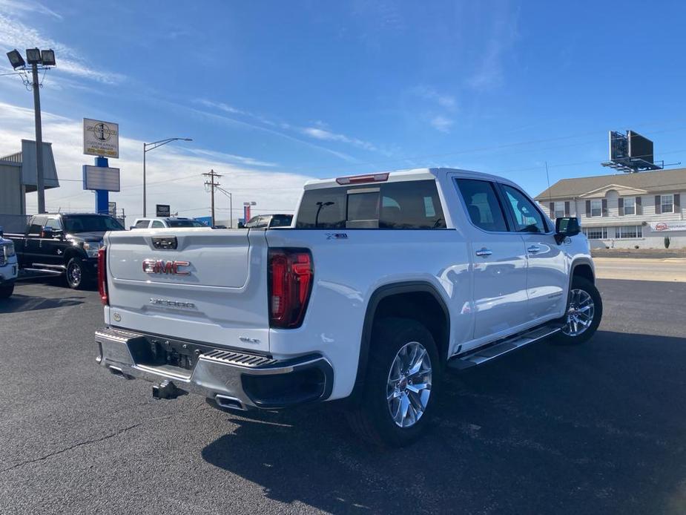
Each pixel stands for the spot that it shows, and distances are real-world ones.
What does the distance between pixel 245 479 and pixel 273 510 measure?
1.45 feet

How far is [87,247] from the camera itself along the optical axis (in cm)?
1273

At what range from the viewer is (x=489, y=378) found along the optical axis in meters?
5.53

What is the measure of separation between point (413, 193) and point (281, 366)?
96.5 inches

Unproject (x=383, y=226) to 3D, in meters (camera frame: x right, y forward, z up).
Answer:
(0.38, 4.99, 0.29)

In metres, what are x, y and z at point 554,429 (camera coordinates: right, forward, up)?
(1.65, 4.13, -1.34)

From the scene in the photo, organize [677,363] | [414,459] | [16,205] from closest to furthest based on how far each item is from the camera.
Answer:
[414,459]
[677,363]
[16,205]

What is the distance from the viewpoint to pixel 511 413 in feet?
14.7

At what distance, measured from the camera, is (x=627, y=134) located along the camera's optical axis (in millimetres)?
60125

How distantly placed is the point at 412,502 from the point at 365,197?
2919 millimetres

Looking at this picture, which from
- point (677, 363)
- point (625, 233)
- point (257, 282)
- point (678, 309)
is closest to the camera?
point (257, 282)

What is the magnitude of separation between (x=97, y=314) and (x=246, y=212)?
47.0 meters

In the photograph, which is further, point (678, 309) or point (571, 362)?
point (678, 309)

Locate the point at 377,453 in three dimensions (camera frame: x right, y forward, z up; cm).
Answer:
(24, 370, -136)

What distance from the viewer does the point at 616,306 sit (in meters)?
10.5

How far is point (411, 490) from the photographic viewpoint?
10.5 feet

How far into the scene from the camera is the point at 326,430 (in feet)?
13.5

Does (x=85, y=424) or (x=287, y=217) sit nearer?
(x=85, y=424)

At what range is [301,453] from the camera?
371cm

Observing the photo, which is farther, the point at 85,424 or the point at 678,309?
the point at 678,309

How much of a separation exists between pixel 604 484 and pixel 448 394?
185cm

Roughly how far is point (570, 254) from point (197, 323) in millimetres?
4804

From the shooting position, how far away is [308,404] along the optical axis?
310 cm
